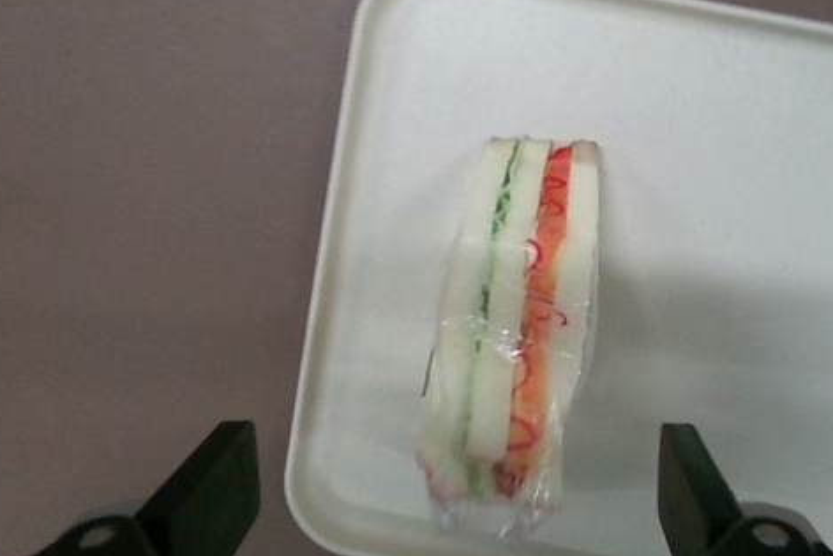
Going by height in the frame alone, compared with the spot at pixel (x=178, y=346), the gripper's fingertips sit lower.
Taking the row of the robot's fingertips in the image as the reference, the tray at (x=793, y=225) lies above it.
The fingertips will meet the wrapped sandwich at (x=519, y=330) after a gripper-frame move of 1.4 centimeters right, 0.3 centimeters up and 6.6 centimeters forward.
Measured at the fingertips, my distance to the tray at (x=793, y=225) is 18.7 centimeters.
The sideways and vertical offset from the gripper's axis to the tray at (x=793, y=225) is 13.1 centimeters right and 2.6 centimeters up.
